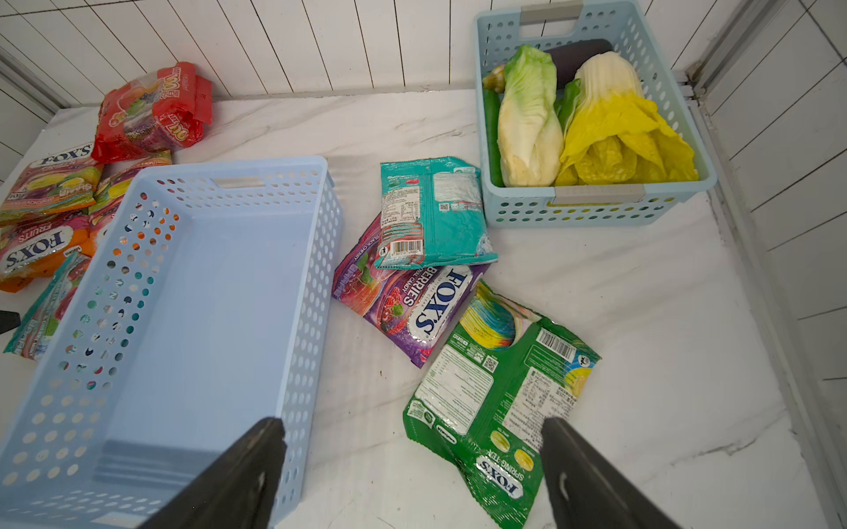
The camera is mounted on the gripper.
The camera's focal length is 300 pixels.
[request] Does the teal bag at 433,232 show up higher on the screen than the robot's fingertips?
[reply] Yes.
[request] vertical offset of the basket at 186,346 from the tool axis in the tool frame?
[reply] The up/down offset of the basket at 186,346 from the tool axis, in the gripper's own frame, is 15.1cm down.
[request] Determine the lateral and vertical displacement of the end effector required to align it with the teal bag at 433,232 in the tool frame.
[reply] To line the gripper up with the teal bag at 433,232 in its own frame, it should move 2.3cm right and 3.1cm down.
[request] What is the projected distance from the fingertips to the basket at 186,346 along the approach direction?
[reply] 21.1cm in the pointing direction.
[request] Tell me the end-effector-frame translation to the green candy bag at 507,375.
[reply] It's 9.2cm right, 13.1cm down and 15.1cm forward in the gripper's frame.
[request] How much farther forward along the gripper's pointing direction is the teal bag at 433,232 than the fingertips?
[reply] About 25.2cm.
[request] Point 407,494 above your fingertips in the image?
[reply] No.
